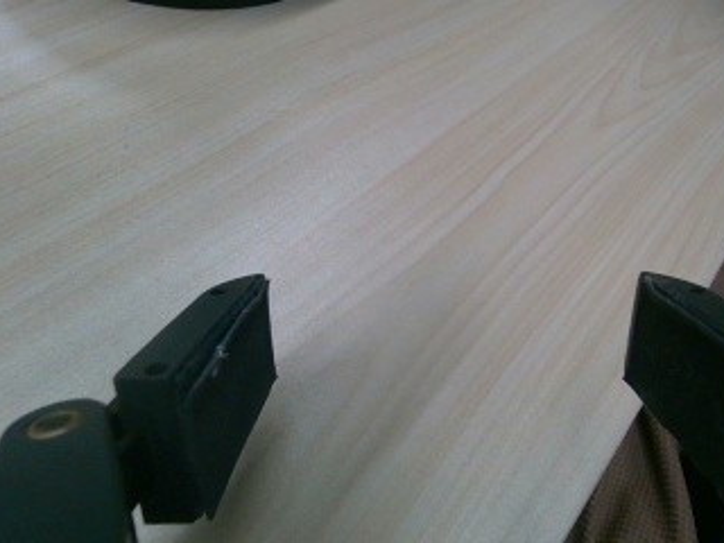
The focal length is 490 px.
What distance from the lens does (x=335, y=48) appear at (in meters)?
0.18

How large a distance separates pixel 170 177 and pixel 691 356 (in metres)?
0.13

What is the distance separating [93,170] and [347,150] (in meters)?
0.07

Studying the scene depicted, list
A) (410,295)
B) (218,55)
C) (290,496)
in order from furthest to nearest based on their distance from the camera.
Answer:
(218,55) → (410,295) → (290,496)

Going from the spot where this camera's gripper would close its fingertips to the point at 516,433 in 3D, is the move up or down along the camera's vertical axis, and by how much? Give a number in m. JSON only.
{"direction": "down", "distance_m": 0.037}

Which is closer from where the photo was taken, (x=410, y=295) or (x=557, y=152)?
(x=410, y=295)

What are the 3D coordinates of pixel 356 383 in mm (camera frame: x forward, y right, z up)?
(130, -1, -30)

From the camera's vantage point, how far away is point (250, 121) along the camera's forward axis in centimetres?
15.8

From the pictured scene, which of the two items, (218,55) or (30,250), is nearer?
(30,250)

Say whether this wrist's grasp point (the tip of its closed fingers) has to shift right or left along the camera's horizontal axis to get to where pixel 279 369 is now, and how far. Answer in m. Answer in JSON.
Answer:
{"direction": "left", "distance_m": 0.040}

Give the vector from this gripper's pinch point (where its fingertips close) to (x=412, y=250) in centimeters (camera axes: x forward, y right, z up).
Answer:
(3.8, -0.3, 1.4)

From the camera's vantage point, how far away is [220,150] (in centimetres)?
15.1

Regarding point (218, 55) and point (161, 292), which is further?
point (218, 55)

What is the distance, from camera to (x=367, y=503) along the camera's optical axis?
0.389 feet

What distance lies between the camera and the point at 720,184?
19.6 cm

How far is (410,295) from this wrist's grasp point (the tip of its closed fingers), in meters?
0.03

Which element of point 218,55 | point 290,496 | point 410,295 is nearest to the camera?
point 290,496

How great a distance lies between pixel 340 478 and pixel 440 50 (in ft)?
0.52

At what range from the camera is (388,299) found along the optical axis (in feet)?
0.47

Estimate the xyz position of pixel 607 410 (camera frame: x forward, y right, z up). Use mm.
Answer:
(141, 74, -42)

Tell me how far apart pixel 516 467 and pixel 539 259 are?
0.220 ft

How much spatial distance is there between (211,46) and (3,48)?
0.06m

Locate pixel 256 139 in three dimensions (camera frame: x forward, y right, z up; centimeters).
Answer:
(15.6, -3.2, 4.1)

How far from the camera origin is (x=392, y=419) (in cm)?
12.8

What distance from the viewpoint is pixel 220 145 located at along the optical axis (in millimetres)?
152

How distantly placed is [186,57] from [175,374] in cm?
13.2

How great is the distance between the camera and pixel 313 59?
175 millimetres
